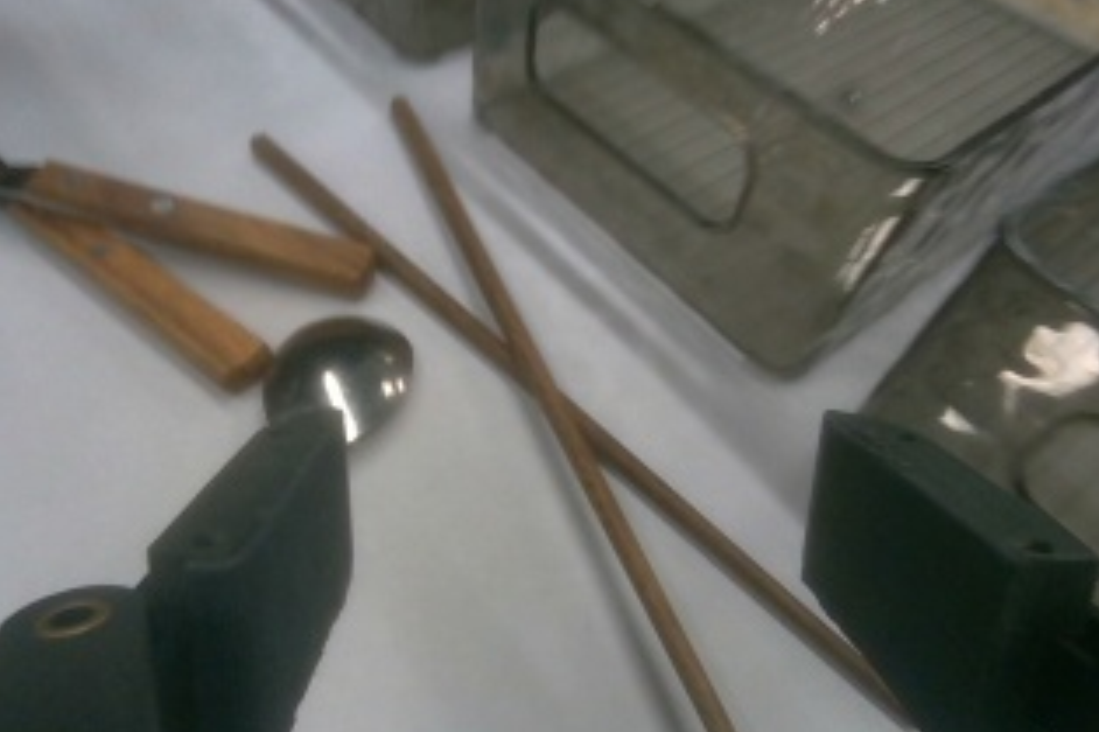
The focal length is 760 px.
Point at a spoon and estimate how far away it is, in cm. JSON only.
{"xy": [344, 362], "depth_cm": 20.8}
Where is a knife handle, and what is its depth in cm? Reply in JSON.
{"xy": [229, 355], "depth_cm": 19.6}
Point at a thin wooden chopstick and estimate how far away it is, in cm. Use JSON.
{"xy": [743, 572], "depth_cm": 18.3}
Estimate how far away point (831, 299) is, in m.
0.188
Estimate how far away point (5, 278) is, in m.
0.217
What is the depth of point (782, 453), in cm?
20.4
